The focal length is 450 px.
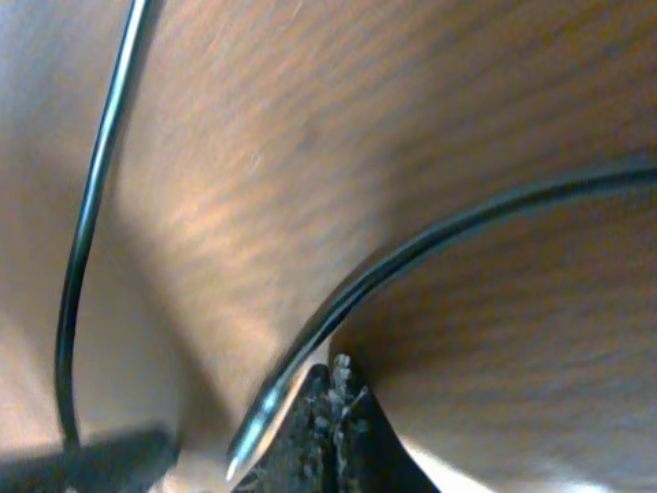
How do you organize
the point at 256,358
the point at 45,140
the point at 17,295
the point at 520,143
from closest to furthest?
the point at 520,143, the point at 256,358, the point at 45,140, the point at 17,295

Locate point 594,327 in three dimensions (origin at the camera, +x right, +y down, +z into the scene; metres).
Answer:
(0.040, 0.012, 0.067)

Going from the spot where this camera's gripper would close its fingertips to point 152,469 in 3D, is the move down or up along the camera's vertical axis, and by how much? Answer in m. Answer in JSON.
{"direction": "down", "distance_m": 0.031}

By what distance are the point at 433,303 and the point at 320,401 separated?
0.028 metres

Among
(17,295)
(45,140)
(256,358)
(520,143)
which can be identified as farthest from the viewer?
(17,295)

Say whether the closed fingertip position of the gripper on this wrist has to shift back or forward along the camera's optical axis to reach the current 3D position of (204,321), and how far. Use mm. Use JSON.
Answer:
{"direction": "forward", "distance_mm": 19}

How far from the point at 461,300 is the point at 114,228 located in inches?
3.85

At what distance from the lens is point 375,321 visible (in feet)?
0.285

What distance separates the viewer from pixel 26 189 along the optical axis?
5.75 inches

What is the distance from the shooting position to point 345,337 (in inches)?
3.62

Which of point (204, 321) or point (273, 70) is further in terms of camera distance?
point (204, 321)

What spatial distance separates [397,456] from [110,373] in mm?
118

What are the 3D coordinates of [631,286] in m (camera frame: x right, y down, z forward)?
(0.043, 0.006, 0.063)

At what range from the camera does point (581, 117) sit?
61 mm

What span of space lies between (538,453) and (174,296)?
3.58 inches

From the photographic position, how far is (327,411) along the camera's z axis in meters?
0.081

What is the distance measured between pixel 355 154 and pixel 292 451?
5.1cm

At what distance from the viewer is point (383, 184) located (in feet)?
0.259

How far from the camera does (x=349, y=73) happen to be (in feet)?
0.253

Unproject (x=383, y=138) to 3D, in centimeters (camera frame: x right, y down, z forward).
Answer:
(1.0, -1.9, 7.7)

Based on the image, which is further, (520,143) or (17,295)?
(17,295)

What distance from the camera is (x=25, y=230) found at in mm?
154

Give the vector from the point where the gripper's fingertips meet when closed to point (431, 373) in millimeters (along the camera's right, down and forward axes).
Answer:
(20, -11, -12)

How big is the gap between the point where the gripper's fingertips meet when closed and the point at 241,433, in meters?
0.036

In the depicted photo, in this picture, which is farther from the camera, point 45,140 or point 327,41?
point 45,140

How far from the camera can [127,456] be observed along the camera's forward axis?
0.126m

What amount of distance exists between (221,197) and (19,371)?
154 mm
